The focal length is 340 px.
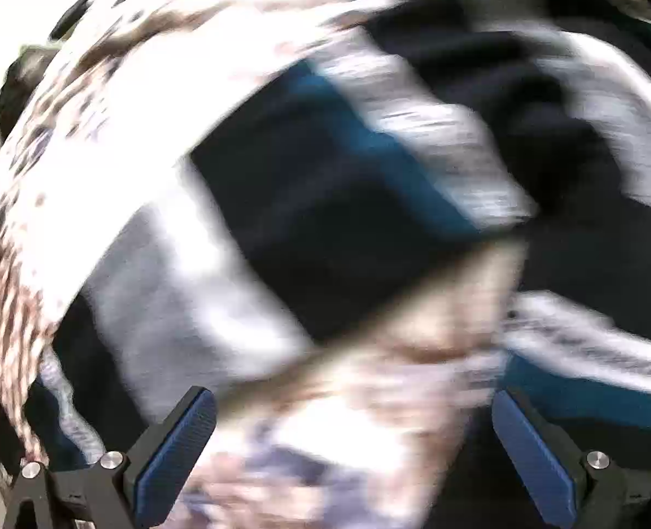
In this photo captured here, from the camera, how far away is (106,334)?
0.735 feet

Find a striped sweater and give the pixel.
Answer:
(650, 268)

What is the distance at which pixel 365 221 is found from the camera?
19.2 cm

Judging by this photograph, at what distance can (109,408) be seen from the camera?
21.4 centimetres

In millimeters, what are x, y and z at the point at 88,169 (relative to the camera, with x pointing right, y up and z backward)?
(-275, 113, -300)

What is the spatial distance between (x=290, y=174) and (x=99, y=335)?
0.200 m

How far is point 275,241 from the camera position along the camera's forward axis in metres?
0.201

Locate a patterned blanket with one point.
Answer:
(350, 454)

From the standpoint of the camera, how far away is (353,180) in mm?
195

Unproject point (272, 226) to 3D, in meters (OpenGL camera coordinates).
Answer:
(-0.033, 0.024, -0.203)

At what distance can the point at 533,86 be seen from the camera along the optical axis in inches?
6.98

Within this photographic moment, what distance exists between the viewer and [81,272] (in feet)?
0.862

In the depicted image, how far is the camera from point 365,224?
0.192 meters
